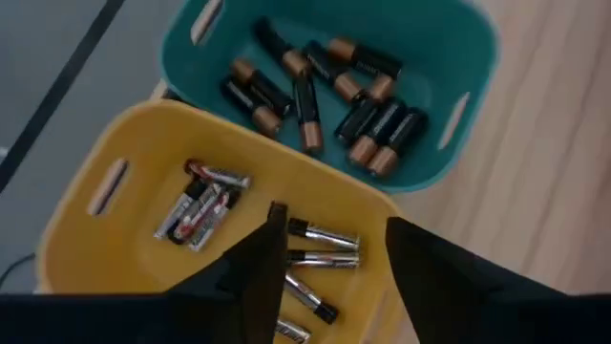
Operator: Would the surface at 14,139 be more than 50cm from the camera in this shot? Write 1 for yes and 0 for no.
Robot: 1
